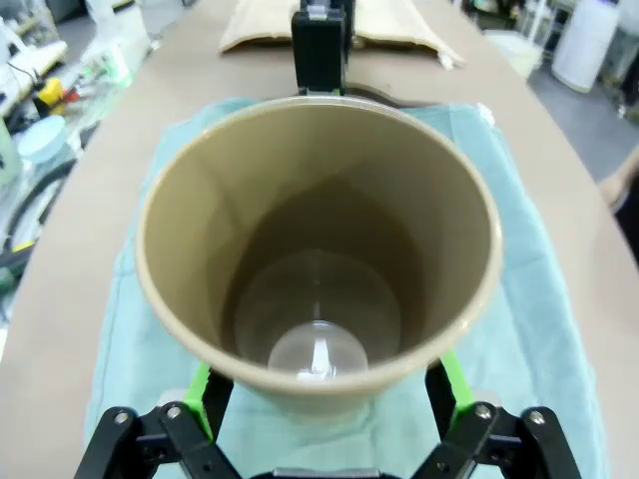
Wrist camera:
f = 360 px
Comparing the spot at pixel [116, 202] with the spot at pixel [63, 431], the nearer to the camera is the spot at pixel [63, 431].
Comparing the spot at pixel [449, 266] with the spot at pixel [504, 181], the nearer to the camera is the spot at pixel [449, 266].
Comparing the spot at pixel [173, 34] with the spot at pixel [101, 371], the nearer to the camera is the spot at pixel [101, 371].
